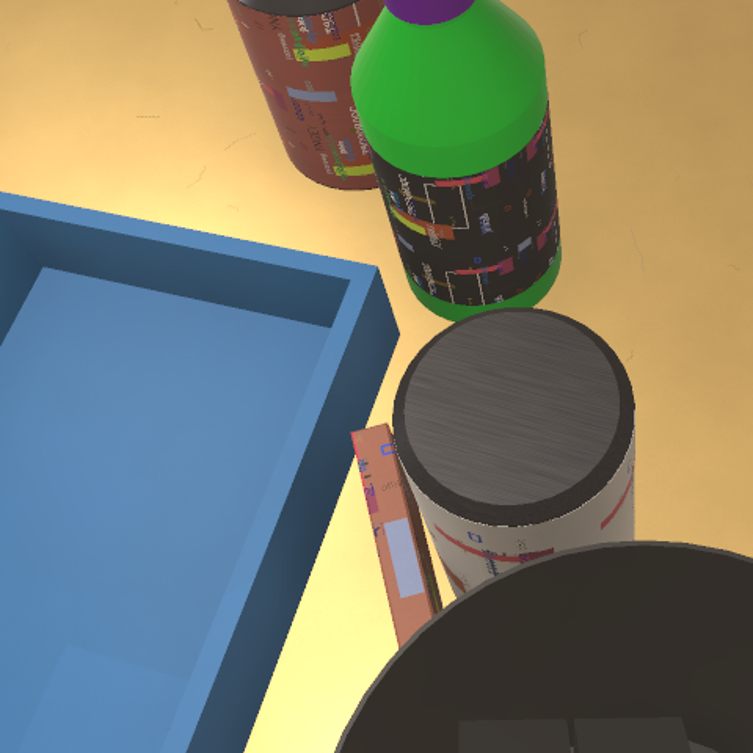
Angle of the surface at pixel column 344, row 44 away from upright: 0 deg
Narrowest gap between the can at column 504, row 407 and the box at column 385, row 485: 5 mm
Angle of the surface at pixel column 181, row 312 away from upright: 90 deg
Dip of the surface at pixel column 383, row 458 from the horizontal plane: 0 deg
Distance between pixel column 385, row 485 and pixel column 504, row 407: 77 mm
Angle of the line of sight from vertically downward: 30 deg
